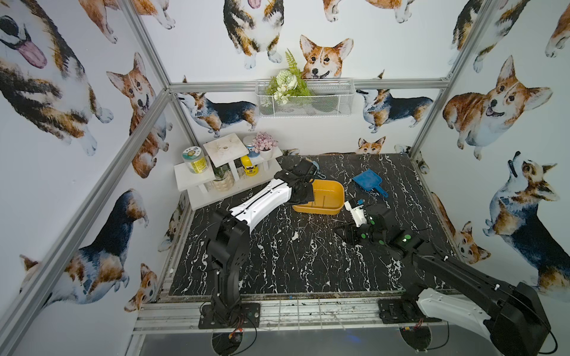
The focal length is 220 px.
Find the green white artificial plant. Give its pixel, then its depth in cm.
(286, 84), 80.4 cm
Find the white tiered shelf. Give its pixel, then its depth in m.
(228, 171), 1.050 m
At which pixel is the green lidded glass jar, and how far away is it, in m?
(194, 156), 0.899 m
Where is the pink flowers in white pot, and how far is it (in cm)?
(263, 144), 92.9 cm
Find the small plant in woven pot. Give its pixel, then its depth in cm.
(223, 182), 102.3 cm
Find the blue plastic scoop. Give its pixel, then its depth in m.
(369, 180), 1.135 m
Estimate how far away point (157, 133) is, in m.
0.877
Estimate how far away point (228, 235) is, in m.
0.543
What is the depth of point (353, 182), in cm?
112.3
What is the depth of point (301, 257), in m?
0.881
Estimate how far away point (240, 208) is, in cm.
52.7
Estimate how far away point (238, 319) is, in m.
0.737
